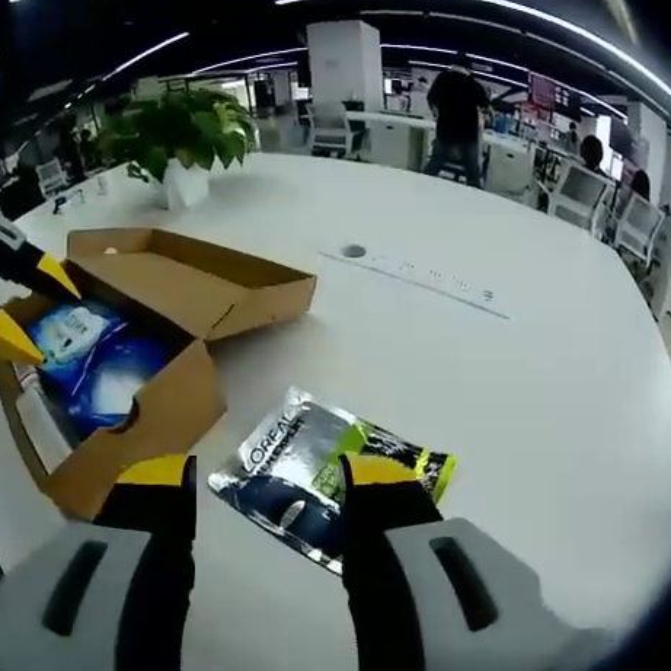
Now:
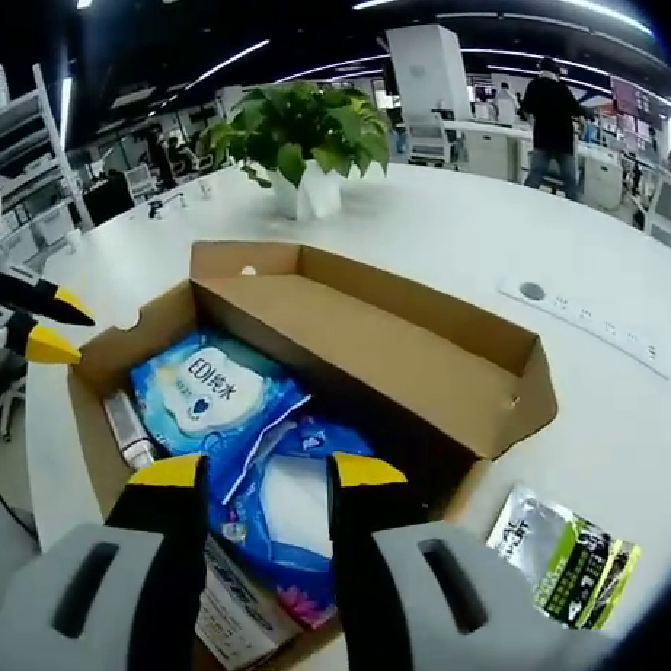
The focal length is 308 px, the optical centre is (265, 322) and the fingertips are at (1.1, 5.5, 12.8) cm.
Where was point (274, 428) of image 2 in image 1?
[102, 344]
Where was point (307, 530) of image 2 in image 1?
[117, 405]
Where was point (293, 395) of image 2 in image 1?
[118, 324]
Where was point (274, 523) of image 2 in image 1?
[99, 403]
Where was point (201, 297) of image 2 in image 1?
[74, 271]
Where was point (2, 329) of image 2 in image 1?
out of view
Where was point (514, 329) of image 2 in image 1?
[290, 271]
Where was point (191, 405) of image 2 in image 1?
[63, 343]
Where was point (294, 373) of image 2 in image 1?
[127, 315]
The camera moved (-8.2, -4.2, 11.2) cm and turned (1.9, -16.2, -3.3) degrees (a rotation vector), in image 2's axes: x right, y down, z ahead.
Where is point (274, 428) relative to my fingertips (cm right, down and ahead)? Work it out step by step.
In image 1: (102, 344)
Lens distortion: significant, but it mostly cancels in the depth
Corrected for the turn = (102, 344) rotated by (-1.9, 16.2, 3.3) degrees = (200, 346)
Shift in y = 346 − 428 = -82 px
Pixels from centre = 346 − 322 = 24 px
Depth = (focal length × move down − pixels from centre × move ahead) ÷ shift = (308 × (-4.2) − 24 × 11.2) ÷ (-82) = (-1293.6 − 268.8) ÷ (-82) = -1562.4 ÷ (-82) = 19.1 cm
Right of the camera ≈ 0.5 cm
Down from the camera ≈ 6.9 cm
From the fingertips = (right, down, depth) − fingertips = (0.5, 6.9, 19.1) − (1.1, 5.5, 12.8) = (-0.6, 1.4, 6.3) cm
Would the fingertips close on that exact spot? no
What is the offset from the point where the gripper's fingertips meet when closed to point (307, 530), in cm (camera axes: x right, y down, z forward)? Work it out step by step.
In image 1: (117, 405)
Lens distortion: too large to triangulate
Estimated depth ≈ 13.6 cm
Right of the camera ≈ 2.2 cm
Down from the camera ≈ 11.2 cm
From the fingertips = (right, down, depth) − fingertips = (2.2, 11.2, 13.6) − (1.1, 5.5, 12.8) = (1.1, 5.7, 0.8) cm
Would the fingertips close on that exact spot? no
